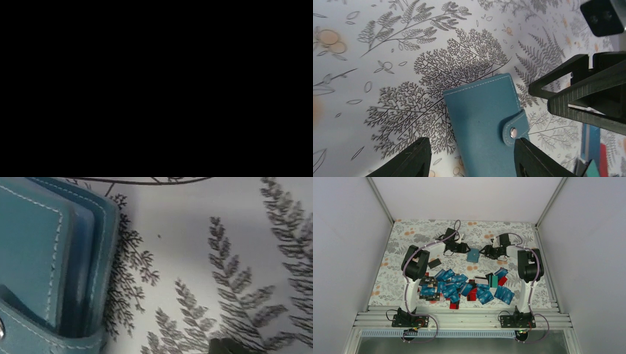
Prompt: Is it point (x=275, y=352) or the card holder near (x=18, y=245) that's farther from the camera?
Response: The card holder near (x=18, y=245).

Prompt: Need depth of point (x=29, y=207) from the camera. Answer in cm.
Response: 11.2 cm.

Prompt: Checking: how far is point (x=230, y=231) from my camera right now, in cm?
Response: 9.6 cm.

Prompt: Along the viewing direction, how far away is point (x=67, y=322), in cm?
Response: 11.7 cm.

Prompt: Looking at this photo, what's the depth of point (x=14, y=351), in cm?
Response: 12.7 cm.

